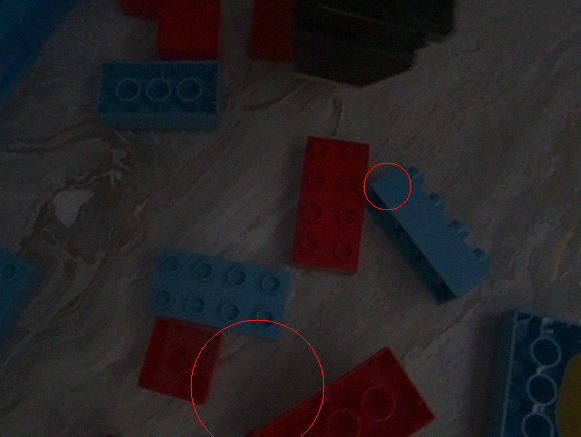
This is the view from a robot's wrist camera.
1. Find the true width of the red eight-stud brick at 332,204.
3.1 centimetres.
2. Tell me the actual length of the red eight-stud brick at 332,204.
6.3 centimetres.
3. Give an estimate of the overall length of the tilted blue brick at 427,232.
6.3 centimetres.
